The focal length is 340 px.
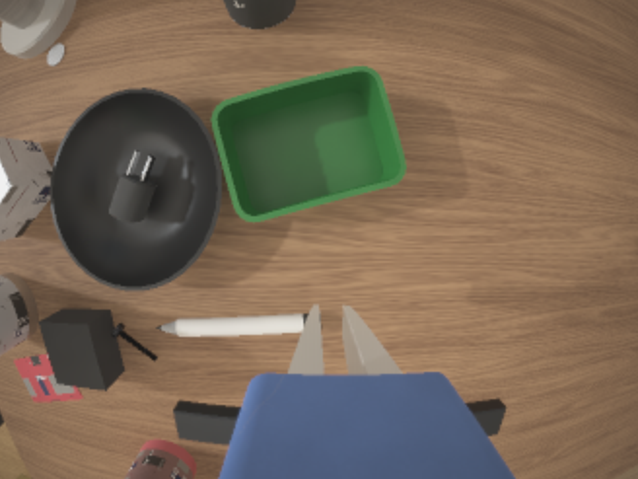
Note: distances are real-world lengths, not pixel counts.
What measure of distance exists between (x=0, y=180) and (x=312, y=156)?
0.232 metres

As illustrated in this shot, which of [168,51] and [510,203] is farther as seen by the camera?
[510,203]

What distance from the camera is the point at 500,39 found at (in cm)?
22.9

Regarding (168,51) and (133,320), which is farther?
(133,320)

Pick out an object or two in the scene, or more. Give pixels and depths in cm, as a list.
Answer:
- tray [308,143]: 23.2 cm
- charger [133,193]: 20.0 cm
- bowl [170,203]: 23.2 cm
- block [82,347]: 21.0 cm
- marker [236,326]: 23.7 cm
- bolt [133,341]: 24.0 cm

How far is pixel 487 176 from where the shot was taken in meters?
0.245

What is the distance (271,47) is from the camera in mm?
224

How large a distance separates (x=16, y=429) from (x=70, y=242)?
1.023 ft

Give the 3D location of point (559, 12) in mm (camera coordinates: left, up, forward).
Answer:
(-239, 226, 226)

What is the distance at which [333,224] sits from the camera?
0.244 m

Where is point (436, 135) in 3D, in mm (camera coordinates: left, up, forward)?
(-89, 79, 239)

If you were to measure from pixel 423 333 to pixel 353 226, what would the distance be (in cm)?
10.5

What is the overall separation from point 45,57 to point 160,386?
0.320 m

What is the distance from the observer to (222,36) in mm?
220

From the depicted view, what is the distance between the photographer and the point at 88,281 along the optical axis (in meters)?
0.240

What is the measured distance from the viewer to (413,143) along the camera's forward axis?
0.783 feet

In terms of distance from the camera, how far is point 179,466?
0.243m
